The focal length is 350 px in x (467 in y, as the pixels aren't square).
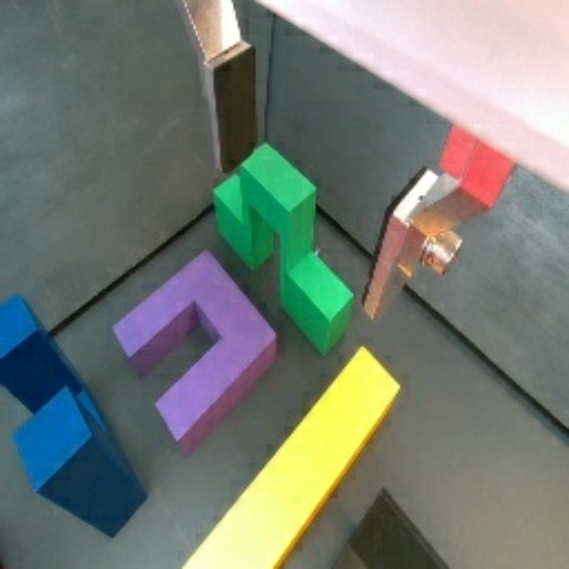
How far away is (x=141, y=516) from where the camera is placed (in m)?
0.26

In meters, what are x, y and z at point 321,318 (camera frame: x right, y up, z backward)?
(0.036, -0.020, -0.291)

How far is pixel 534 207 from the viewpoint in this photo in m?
0.29

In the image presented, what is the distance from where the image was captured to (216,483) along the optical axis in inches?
10.49

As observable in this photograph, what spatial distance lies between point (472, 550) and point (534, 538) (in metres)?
0.05

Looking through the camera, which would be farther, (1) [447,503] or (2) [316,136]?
(2) [316,136]

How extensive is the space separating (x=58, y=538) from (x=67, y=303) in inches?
5.96

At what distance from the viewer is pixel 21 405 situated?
0.29 metres

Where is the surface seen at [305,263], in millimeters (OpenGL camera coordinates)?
(25, 16, -308)

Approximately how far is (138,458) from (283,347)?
138 mm

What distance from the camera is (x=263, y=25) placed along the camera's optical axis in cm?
40.4

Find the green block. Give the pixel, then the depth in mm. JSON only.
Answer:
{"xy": [285, 241], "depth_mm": 283}

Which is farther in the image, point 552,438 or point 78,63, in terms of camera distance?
point 78,63

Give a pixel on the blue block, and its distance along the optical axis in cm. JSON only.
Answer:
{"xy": [58, 412], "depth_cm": 18.7}

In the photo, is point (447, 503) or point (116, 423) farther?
point (116, 423)

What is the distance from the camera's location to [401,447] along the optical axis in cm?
28.0

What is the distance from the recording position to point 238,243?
355mm

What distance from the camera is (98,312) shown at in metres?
0.34

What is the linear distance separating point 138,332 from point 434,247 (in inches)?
9.78
